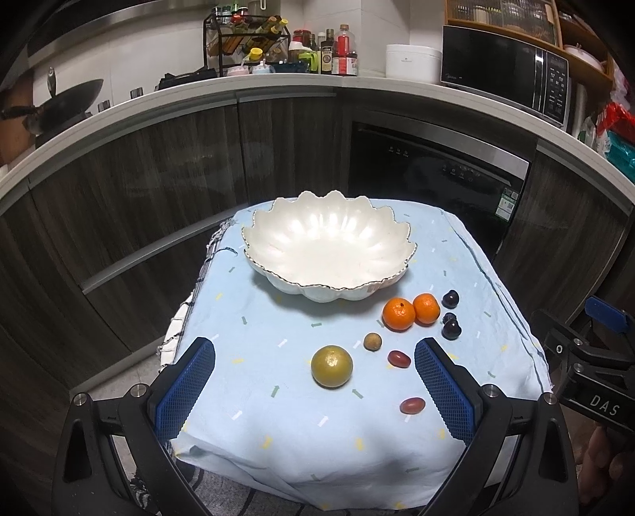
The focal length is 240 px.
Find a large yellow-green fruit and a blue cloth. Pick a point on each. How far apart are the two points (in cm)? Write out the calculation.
Large yellow-green fruit: pixel (331, 362), depth: about 24.4 cm
Blue cloth: pixel (261, 425), depth: about 22.2 cm
Difference in the image plane: about 10.4 cm
Depth difference = 24.4 - 22.2 = 2.2 cm
Straight-line distance = sqrt(difference in the image plane^2 + depth difference^2) = sqrt(10.4^2 + 2.2^2) = 10.6 cm
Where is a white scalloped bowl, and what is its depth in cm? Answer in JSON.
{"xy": [329, 248], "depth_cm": 45.5}
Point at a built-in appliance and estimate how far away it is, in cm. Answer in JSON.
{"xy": [402, 158], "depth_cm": 65.4}
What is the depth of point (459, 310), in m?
0.337
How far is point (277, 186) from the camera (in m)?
0.749
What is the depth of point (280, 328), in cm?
32.7
